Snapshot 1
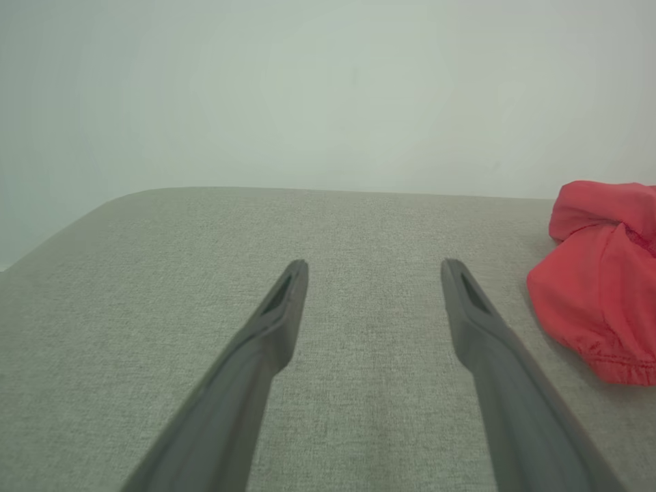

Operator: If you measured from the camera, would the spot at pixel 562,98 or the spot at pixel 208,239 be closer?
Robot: The spot at pixel 208,239.
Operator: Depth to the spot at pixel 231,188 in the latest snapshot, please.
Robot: About 0.490 m.
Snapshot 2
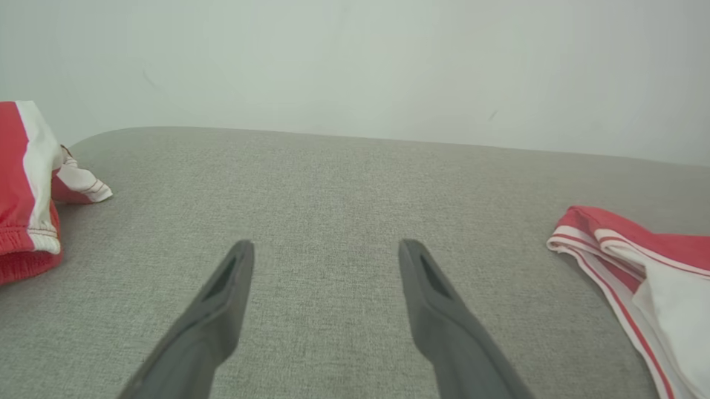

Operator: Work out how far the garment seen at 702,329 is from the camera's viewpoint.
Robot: About 0.198 m.
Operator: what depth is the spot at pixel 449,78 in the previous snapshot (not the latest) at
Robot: About 0.528 m.
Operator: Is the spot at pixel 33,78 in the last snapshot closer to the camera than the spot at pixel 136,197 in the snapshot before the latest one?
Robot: No.
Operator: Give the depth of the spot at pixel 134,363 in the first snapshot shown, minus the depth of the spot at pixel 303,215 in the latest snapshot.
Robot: -0.066 m.
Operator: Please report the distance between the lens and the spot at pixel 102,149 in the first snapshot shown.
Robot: About 0.645 m.
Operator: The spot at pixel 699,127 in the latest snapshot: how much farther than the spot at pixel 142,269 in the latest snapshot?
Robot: About 0.434 m.
